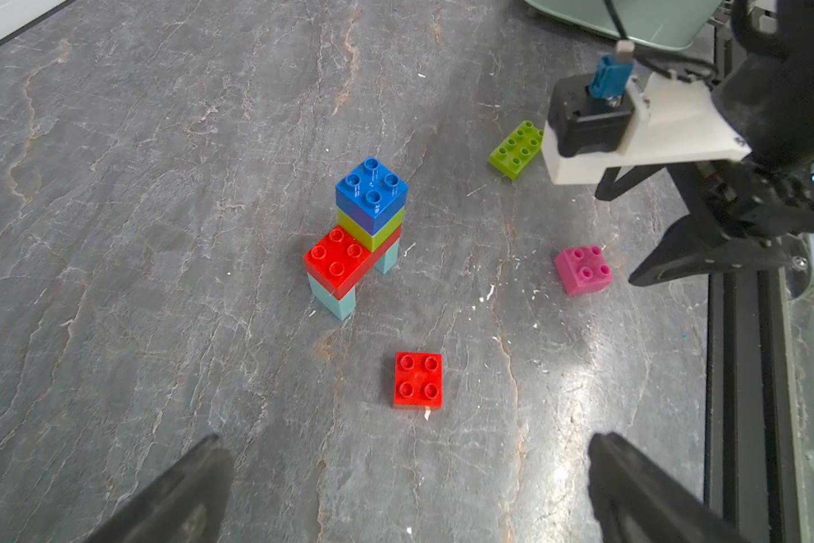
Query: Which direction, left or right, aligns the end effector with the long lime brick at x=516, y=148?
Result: Right
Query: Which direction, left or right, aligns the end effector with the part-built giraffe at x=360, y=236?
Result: Left
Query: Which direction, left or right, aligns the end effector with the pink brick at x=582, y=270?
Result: Right
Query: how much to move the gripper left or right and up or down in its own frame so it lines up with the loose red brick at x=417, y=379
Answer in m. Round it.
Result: 0.01 metres right and 0.11 metres down
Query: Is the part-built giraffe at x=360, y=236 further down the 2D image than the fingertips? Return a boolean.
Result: False
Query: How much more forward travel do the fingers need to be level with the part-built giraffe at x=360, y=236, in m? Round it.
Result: About 0.16 metres
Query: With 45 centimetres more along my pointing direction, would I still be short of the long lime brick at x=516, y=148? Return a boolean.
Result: False
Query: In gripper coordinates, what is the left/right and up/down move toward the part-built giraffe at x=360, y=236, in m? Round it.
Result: 0.03 metres left and 0.03 metres down
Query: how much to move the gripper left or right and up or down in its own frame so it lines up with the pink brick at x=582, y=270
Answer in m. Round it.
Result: 0.14 metres right and 0.07 metres down
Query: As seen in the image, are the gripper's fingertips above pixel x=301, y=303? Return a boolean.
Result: False
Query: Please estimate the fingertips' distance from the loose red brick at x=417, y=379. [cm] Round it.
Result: About 16 centimetres
